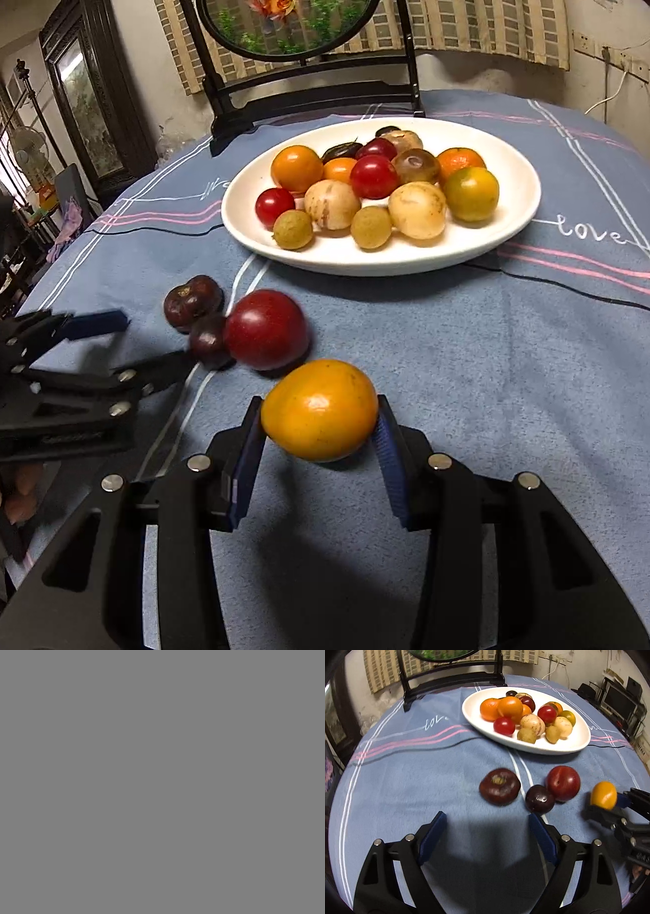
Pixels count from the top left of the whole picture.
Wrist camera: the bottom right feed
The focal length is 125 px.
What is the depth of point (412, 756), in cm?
16.7
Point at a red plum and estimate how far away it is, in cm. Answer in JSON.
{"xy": [563, 783], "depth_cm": 10.8}
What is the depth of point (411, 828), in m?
0.111
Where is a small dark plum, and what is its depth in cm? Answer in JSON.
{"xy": [539, 799], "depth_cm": 11.1}
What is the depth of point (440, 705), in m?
0.264
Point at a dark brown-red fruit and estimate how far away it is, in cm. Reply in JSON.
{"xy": [500, 786], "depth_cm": 12.1}
